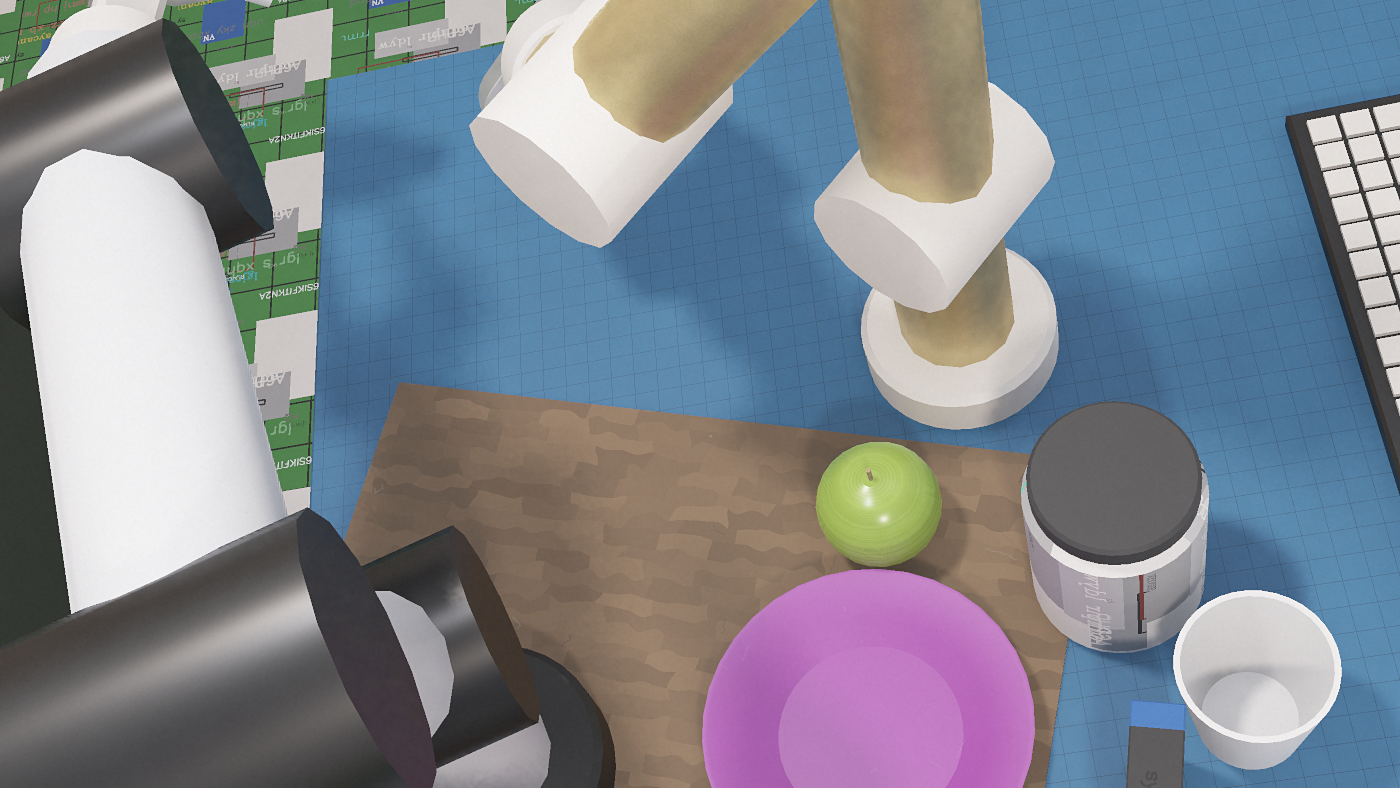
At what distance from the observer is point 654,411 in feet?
3.563

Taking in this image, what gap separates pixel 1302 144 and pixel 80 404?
72.6cm

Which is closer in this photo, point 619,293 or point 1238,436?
point 1238,436

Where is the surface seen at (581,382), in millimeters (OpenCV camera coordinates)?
(-72, -7, 1109)

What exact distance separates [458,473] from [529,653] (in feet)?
0.493

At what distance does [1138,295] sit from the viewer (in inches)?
41.53

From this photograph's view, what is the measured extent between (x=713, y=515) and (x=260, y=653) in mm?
525

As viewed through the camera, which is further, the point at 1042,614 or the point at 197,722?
the point at 1042,614

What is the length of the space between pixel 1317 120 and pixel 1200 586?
0.310 m

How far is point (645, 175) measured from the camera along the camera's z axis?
82.4 cm

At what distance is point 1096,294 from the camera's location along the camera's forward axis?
106.1cm

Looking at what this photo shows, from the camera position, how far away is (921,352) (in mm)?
1020

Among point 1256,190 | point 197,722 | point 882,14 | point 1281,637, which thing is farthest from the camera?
point 1256,190

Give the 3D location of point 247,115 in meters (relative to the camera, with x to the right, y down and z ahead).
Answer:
(-0.594, -0.366, 2.387)

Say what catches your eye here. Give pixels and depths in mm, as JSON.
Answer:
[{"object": "cup", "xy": [1256, 676], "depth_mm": 929}]

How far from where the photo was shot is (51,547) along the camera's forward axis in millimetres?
1491

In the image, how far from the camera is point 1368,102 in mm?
1068

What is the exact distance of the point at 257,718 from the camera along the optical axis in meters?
0.535
